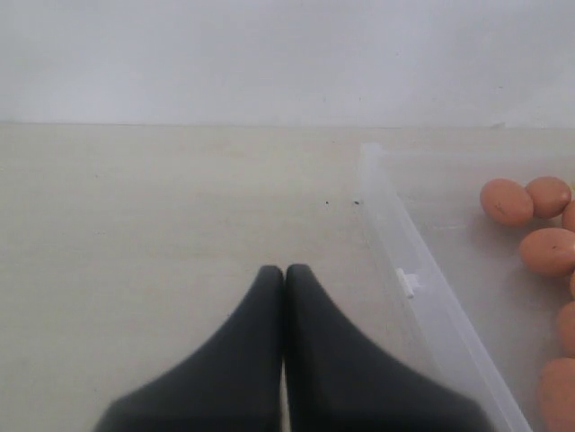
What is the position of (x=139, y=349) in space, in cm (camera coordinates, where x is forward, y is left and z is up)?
(23.9, 7.8, -8.2)

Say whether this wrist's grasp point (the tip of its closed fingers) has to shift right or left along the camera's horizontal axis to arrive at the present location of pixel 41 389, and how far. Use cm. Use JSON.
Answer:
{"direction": "left", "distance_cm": 12.1}

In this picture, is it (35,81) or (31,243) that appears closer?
(31,243)

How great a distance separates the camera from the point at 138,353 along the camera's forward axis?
238mm

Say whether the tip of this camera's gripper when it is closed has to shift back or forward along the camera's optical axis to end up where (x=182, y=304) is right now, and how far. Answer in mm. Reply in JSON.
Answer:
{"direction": "forward", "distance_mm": 148}

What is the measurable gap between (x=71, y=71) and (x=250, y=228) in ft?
0.90

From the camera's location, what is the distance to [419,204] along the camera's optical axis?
37.5cm

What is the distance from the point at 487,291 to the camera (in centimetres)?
29.4

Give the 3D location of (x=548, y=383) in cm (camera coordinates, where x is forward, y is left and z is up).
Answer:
(22.3, -13.2, -9.4)

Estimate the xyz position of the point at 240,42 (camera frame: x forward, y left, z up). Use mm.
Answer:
(447, 46, 154)

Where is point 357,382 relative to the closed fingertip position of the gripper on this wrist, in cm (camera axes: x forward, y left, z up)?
(-5.6, -0.8, 0.6)

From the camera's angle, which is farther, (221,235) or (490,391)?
(221,235)

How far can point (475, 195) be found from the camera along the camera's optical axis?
38.0 cm

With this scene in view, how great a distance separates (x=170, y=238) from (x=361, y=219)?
14.9 centimetres

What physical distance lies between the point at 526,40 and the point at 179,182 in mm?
378

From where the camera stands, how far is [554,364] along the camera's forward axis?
0.23 m

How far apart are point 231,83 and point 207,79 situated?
2.5cm

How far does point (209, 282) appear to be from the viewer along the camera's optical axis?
28.5 cm

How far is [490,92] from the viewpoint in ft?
1.61

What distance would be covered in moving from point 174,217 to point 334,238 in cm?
12.5

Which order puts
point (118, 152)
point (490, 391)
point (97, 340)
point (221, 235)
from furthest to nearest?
1. point (118, 152)
2. point (221, 235)
3. point (97, 340)
4. point (490, 391)

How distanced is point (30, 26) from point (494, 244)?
459 millimetres

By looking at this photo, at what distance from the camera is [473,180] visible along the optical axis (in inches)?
14.59

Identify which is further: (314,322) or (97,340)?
(97,340)

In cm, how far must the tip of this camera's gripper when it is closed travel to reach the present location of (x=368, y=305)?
16.7

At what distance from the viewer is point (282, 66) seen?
463 mm

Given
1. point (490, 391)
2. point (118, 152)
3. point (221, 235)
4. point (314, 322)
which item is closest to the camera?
point (314, 322)
